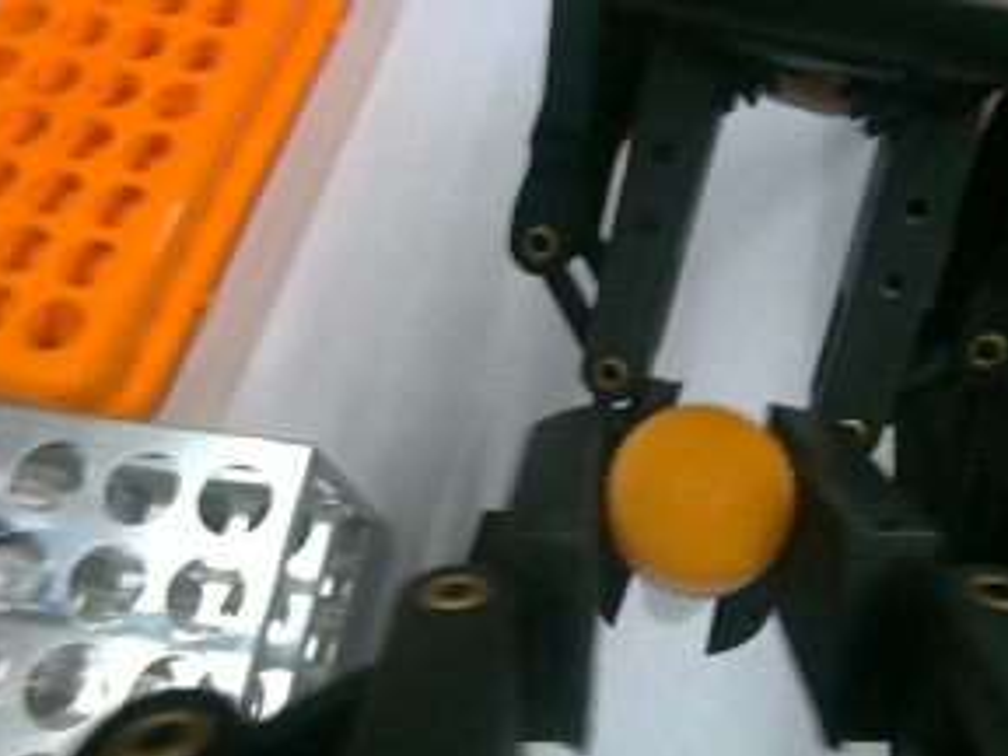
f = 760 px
Width across the orange cap located at (701, 498), please.
(A) 9 cm
(B) 4 cm
(C) 1 cm
(D) 2 cm
Answer: D
What's the z-distance of the orange cap located at (701, 498) from the camera?
(A) 8 cm
(B) 4 cm
Answer: A
